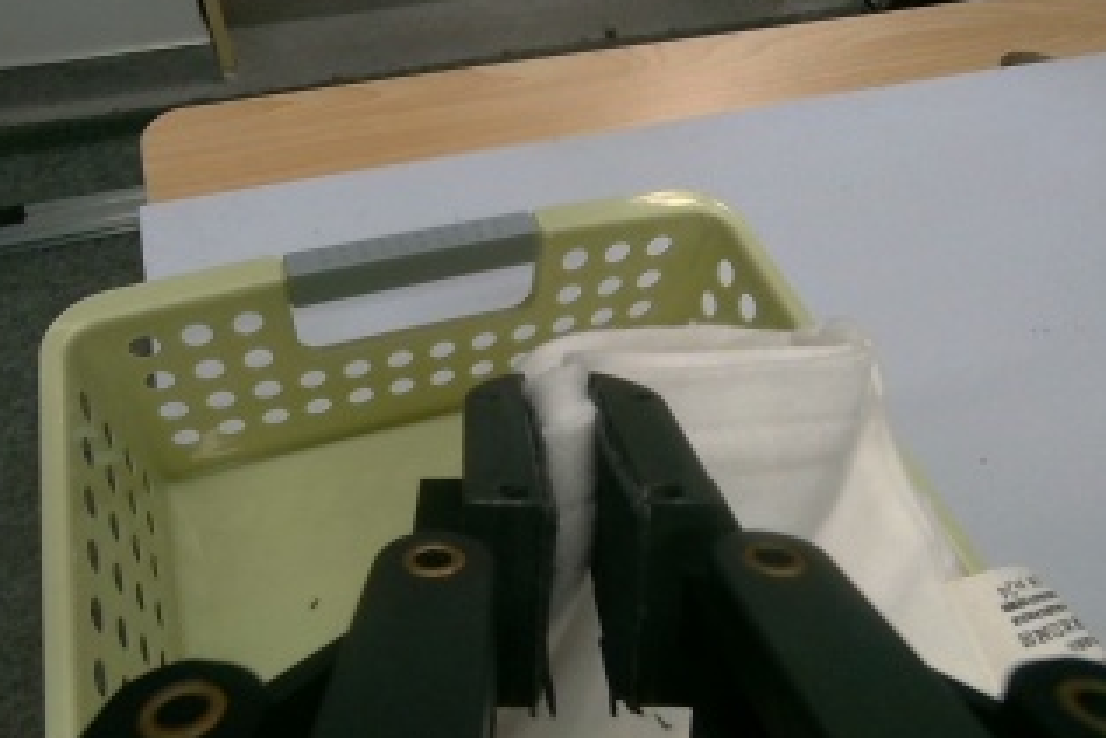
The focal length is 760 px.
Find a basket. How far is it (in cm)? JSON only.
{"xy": [246, 442], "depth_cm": 26.6}
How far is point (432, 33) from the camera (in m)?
1.442
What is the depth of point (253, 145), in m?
0.399
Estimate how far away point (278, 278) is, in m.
0.220
